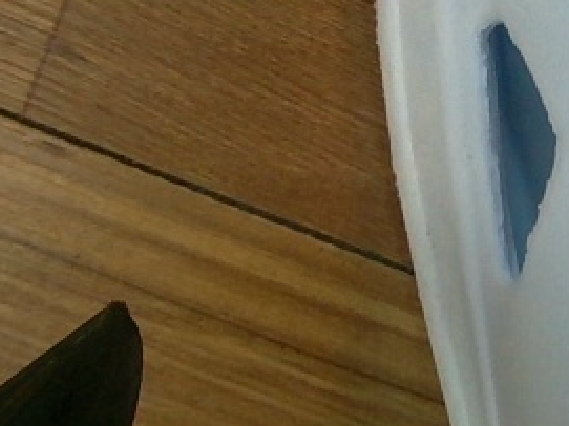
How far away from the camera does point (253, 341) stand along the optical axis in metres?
0.130

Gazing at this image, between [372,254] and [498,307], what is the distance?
0.111ft

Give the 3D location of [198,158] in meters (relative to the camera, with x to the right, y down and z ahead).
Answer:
(-0.012, -0.008, 0.128)

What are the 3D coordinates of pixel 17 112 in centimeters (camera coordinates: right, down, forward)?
(-3.9, -1.5, 12.9)

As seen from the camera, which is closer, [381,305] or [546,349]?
[546,349]

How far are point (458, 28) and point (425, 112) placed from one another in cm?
1.2

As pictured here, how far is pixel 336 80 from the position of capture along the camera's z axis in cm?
12.5

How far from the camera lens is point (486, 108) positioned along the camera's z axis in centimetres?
9.6

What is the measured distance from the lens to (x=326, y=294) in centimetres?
12.8

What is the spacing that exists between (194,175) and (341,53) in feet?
0.093

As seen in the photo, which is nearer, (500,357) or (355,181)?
(500,357)

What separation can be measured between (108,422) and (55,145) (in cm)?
5.0

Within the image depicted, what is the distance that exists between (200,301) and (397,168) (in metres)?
0.037

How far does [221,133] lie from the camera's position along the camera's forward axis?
0.127 metres

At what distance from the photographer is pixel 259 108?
0.415ft

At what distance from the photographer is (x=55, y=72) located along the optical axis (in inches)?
5.05

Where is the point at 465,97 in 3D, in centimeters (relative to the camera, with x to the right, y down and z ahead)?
(2.2, -1.4, 9.9)

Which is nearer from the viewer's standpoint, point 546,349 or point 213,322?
point 546,349

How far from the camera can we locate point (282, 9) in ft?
0.409

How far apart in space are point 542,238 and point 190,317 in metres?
0.061

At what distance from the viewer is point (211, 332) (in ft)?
0.426
